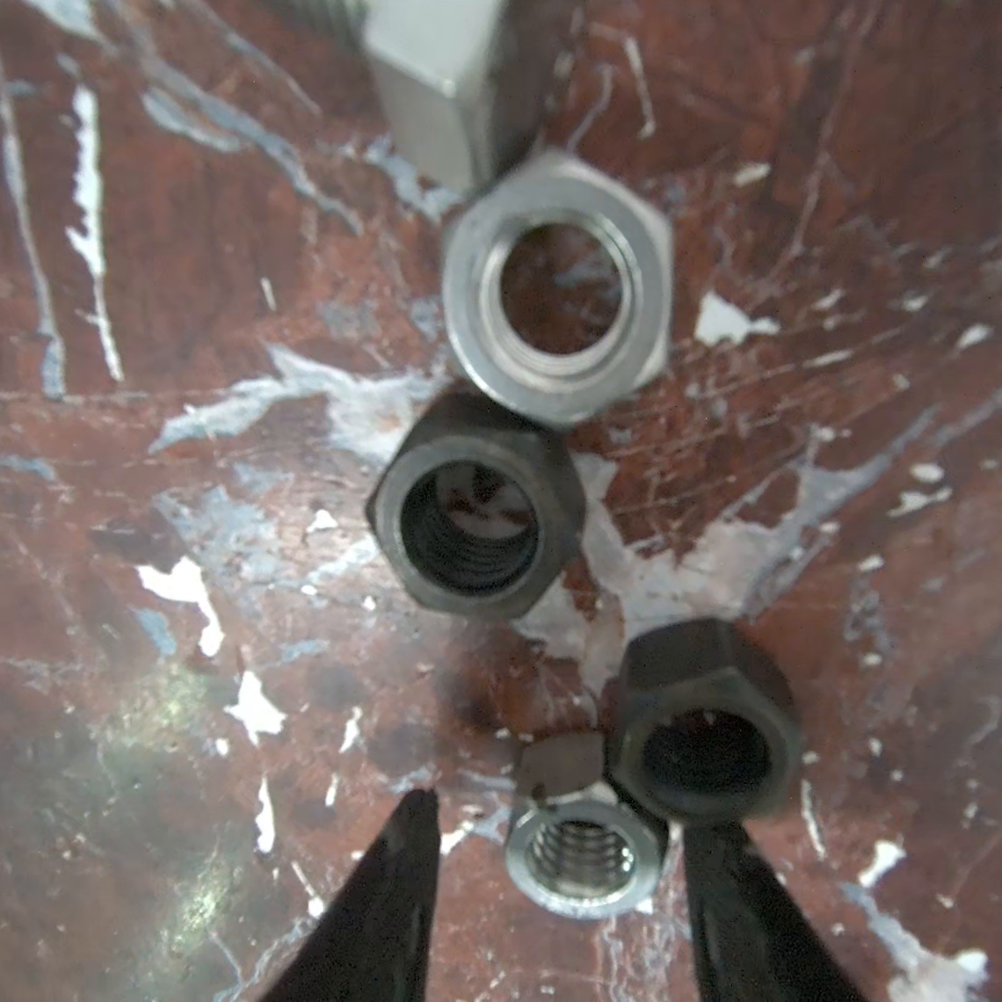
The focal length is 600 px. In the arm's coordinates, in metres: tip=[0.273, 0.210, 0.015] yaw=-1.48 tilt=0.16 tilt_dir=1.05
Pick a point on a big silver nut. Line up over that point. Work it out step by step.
Big silver nut: at (558, 286)
Where the gripper would land: (547, 819)
Error right in the image ≈ 0.001 m
Error up in the image ≈ 0.075 m
Image right, in the arm's axes = (cos(yaw), sin(yaw)) = (cos(-1.48), sin(-1.48)) = (0.091, -0.996)
Image up, in the arm's axes = (-sin(yaw), cos(yaw)) = (0.996, 0.091)
Move = error right · image right + error up · image up = 0.001 · (0.091, -0.996) + 0.075 · (0.996, 0.091) = (0.075, 0.006) m
Goal = tip + move = (0.273, 0.210) + (0.075, 0.006) = (0.348, 0.216) m
Length of the move = √(0.075² + 0.006²) = 0.075 m
Lined up to begin with (within 0.02 m)? 0.075 ≥ 0.02, so no
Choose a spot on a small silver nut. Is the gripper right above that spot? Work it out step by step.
Small silver nut: at (587, 852)
Where the gripper would land: (547, 819)
Error right in the image ≈ 0.007 m
Error up in the image ≈ -0.006 m
Image right, in the arm's axes = (cos(yaw), sin(yaw)) = (cos(-1.48), sin(-1.48)) = (0.091, -0.996)
Image up, in the arm's axes = (-sin(yaw), cos(yaw)) = (0.996, 0.091)
Move = error right · image right + error up · image up = 0.007 · (0.091, -0.996) + (-0.006) · (0.996, 0.091) = (-0.005, -0.008) m
Goal = tip + move = (0.273, 0.210) + (-0.005, -0.008) = (0.268, 0.202) m
Length of the move = √((-0.005)² + (-0.008)²) = 0.009 m
Lined up (within 0.02 m)? 0.009 < 0.02, so yes
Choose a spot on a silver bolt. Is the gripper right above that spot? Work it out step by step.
Silver bolt: at (435, 47)
Where the gripper would land: (547, 819)
Error right in the image ≈ -0.006 m
Error up in the image ≈ 0.093 m
Image right, in the arm's axes = (cos(yaw), sin(yaw)) = (cos(-1.48), sin(-1.48)) = (0.091, -0.996)
Image up, in the arm's axes = (-sin(yaw), cos(yaw)) = (0.996, 0.091)
Move = error right · image right + error up · image up = -0.006 · (0.091, -0.996) + 0.093 · (0.996, 0.091) = (0.092, 0.014) m
Goal = tip + move = (0.273, 0.210) + (0.092, 0.014) = (0.365, 0.224) m
Length of the move = √(0.092² + 0.014²) = 0.093 m
Lined up (within 0.02 m)? 0.093 ≥ 0.02, so no
